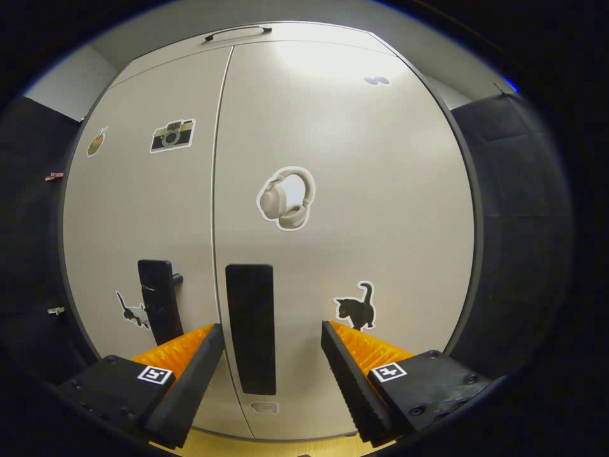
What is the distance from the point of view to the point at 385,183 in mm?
161

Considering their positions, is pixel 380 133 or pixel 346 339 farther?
pixel 380 133

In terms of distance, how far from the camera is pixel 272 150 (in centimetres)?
15.3

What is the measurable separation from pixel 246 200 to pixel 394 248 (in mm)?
129

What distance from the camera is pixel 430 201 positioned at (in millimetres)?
164

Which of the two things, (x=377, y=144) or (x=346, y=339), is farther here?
(x=377, y=144)

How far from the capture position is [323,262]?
6.14 inches

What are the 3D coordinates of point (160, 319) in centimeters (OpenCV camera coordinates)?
(-11.0, 8.3, 11.5)

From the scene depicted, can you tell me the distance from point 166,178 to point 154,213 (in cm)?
3.8

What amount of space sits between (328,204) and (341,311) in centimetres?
10.0

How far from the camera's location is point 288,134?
0.153 m

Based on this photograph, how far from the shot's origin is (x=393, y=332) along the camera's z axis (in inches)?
6.29

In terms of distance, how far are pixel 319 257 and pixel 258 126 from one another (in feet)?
0.440

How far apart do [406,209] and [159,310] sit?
0.226m

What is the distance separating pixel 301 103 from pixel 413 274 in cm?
20.2

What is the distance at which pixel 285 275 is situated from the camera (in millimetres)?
154

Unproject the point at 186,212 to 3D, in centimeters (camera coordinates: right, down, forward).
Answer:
(-9.7, -1.6, 14.8)

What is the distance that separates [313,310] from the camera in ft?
0.508

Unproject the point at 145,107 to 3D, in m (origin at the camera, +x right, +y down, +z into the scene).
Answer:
(-0.182, -0.174, 0.145)

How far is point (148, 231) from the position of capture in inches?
5.72
